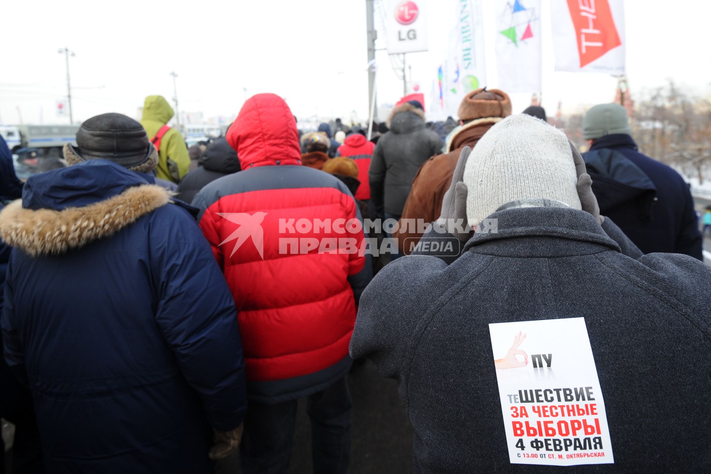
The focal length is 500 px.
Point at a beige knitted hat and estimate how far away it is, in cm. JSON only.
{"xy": [520, 166], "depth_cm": 90.3}
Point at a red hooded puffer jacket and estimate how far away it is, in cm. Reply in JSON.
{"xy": [267, 262], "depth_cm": 142.1}
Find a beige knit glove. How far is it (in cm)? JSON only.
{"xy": [456, 198], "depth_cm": 97.7}
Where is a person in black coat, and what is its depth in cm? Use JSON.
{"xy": [638, 186], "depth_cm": 166.4}
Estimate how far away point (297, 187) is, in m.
1.465
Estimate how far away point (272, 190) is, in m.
1.439
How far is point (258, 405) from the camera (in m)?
1.478
